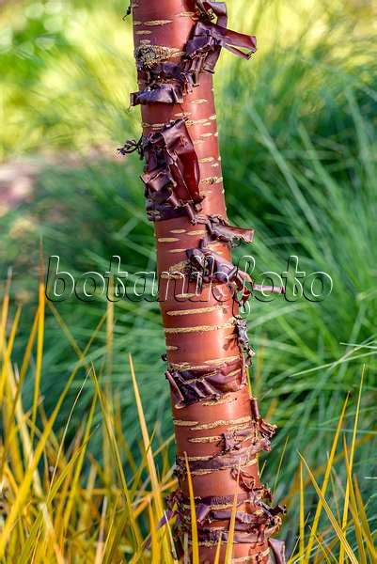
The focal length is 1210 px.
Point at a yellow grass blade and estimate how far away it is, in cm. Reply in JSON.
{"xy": [149, 458], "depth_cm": 115.8}
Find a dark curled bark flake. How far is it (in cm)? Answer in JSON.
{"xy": [170, 170], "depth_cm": 103.1}
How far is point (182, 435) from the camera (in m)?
1.080
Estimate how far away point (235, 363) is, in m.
1.076
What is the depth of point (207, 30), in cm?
103.3
